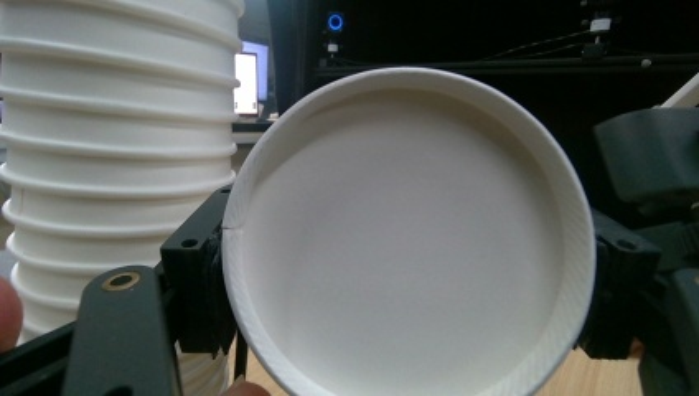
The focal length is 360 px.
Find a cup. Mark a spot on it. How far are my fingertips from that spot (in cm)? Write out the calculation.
Where the fingertips would meet: pixel (381, 204), depth ≈ 11.2 cm
Cup: pixel (412, 240), depth ≈ 7.8 cm
Forward = object depth − fingertip depth = 7.8 − 11.2 = -3.4 cm
Right of the fingertips ≈ 0.4 cm
Down from the fingertips ≈ 0.7 cm
Straight-line distance = √(forward² + right² + down²) = √((-3.4)² + 0.4² + 0.7²) = 3.5 cm
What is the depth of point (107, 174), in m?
0.122
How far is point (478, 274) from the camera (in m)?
0.077
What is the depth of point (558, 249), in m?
0.073
